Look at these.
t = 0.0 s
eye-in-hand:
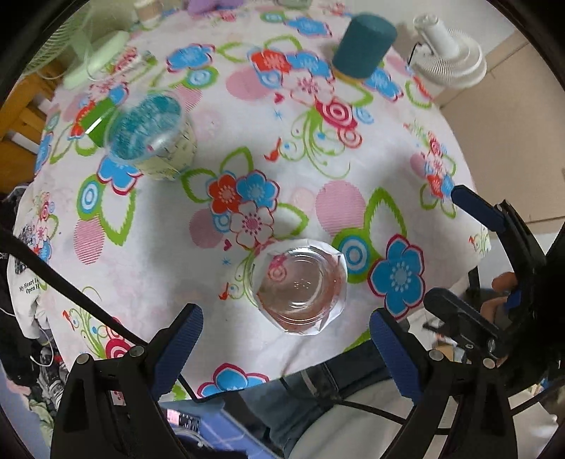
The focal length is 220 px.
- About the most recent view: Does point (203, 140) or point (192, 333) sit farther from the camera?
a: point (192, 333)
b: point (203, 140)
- b
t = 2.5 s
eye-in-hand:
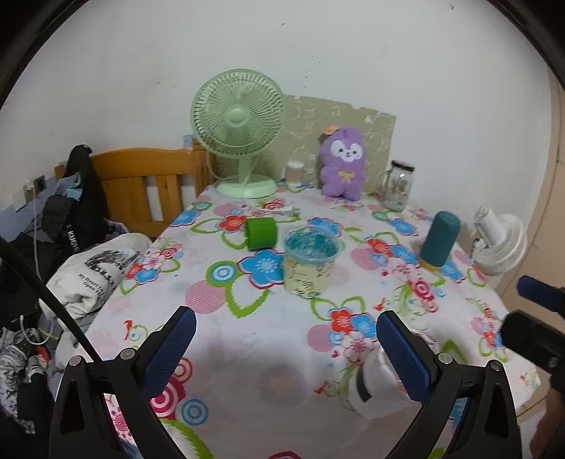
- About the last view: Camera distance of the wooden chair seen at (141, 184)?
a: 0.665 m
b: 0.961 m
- a
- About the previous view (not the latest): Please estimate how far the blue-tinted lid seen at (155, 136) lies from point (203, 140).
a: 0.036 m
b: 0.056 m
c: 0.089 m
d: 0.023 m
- b
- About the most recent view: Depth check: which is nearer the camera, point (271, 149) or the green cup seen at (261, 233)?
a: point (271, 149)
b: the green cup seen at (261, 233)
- b
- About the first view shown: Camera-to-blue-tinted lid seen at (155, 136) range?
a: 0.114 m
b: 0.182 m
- b
